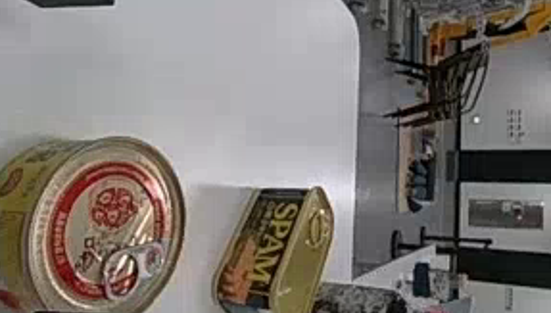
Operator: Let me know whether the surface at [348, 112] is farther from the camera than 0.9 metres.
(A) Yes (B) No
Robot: B
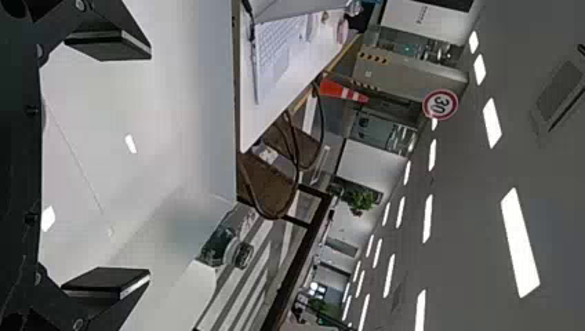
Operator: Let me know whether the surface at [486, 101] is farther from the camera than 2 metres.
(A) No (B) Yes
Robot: B
